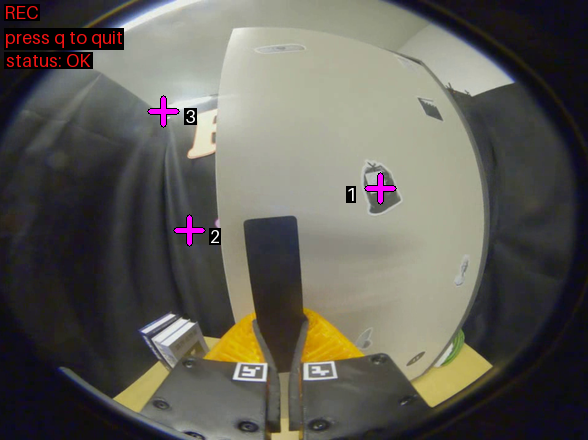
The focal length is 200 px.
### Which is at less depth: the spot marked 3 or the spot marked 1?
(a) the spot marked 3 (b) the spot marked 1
(b) the spot marked 1

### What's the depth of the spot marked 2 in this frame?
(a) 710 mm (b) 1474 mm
(a) 710 mm

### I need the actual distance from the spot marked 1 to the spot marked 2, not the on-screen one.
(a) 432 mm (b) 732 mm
(b) 732 mm

